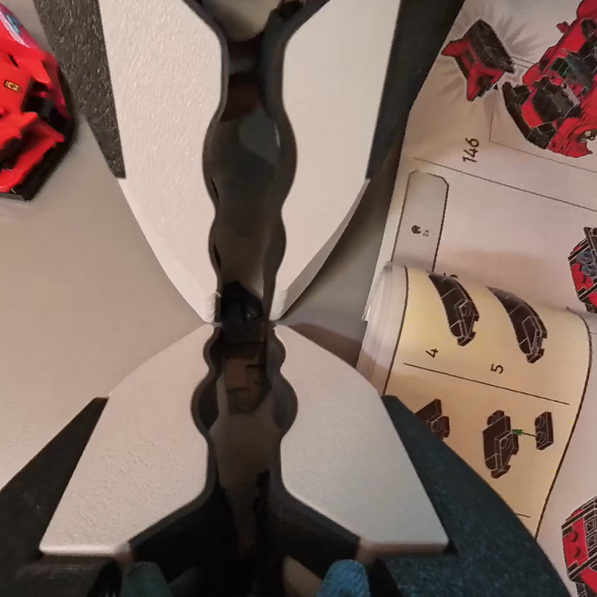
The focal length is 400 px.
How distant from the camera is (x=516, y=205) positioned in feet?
0.606

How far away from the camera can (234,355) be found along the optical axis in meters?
0.138

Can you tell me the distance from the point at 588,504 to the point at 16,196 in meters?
0.227

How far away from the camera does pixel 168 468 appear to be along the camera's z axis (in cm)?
7.0

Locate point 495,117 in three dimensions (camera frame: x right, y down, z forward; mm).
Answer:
(82, -75, 201)

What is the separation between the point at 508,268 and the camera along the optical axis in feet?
0.565

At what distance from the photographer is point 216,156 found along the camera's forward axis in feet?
0.558

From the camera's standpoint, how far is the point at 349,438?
8.2cm

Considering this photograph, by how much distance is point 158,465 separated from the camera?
0.229 feet

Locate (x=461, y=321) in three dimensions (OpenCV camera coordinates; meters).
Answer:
(0.050, 0.009, 0.136)

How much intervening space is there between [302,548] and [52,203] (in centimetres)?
15.1

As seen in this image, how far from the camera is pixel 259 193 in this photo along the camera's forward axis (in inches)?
6.61

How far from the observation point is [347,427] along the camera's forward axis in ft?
0.278

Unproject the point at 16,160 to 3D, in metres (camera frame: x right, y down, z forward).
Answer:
(-0.106, -0.050, 0.143)
